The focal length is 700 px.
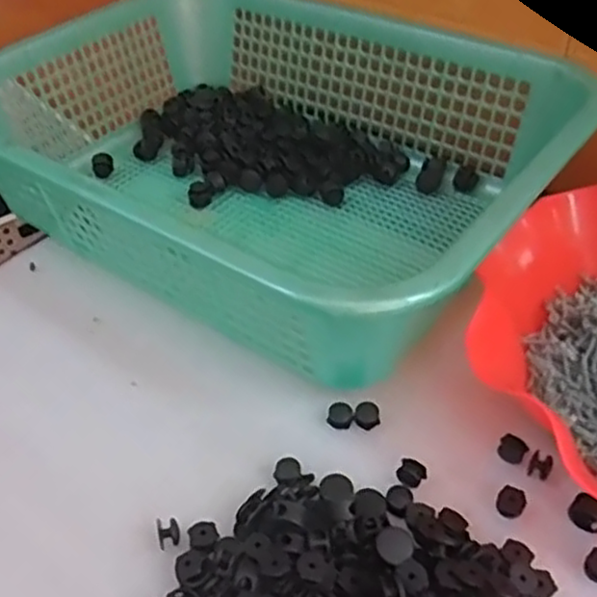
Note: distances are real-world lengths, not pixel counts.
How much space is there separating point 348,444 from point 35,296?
23.0 centimetres

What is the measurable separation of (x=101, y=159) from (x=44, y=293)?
0.146 m

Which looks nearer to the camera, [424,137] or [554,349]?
[554,349]

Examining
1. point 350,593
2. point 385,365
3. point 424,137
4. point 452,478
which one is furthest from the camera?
point 424,137

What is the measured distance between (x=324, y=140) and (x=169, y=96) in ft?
0.576

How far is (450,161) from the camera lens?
54.3 cm

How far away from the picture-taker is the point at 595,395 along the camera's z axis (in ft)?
1.205

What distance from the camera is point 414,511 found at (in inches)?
13.16

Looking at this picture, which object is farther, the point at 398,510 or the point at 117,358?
the point at 117,358

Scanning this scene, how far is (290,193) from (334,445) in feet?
0.728

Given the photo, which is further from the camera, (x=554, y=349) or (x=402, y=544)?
(x=554, y=349)

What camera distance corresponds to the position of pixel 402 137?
0.566 meters

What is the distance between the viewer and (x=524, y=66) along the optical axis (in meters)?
0.492

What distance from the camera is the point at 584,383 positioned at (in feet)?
1.223

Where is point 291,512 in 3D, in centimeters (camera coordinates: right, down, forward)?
(-0.3, 9.8, 32.0)

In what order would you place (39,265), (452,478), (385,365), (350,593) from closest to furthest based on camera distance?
1. (350,593)
2. (452,478)
3. (385,365)
4. (39,265)

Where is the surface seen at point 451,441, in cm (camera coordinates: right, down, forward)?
(8.0, 7.5, 36.9)

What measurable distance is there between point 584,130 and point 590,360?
0.133m

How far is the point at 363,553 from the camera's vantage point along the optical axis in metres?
0.320

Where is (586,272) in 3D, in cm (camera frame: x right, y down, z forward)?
(17.5, -1.5, 43.3)

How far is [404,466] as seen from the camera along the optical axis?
0.353 meters

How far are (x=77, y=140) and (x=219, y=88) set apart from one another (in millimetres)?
143

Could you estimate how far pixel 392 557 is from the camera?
306 mm
